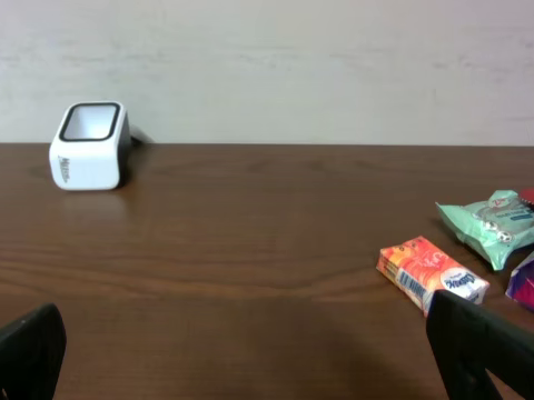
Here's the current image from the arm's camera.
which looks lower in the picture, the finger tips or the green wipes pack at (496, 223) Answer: The finger tips are lower in the picture.
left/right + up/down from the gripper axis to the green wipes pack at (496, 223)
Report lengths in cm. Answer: It's 25.6 cm right and 9.9 cm down in the gripper's frame.
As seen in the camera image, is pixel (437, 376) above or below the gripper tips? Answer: In the camera image, pixel (437, 376) is below the gripper tips.
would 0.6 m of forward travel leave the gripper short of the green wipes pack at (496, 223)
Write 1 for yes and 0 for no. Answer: 0
